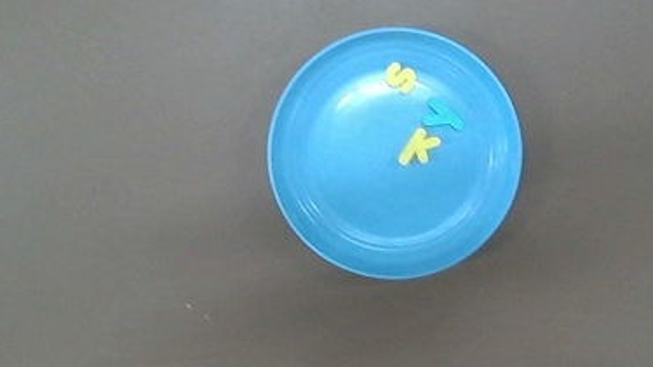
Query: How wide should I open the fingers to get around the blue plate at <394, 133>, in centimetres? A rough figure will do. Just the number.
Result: 20
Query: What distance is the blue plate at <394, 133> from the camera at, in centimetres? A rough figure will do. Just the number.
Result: 54
